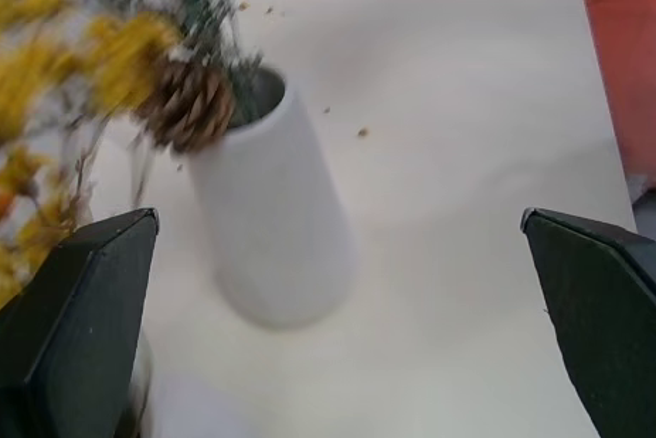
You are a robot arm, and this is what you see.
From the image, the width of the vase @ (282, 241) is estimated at 6.5 centimetres.
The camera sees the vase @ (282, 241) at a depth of 27.0 centimetres.
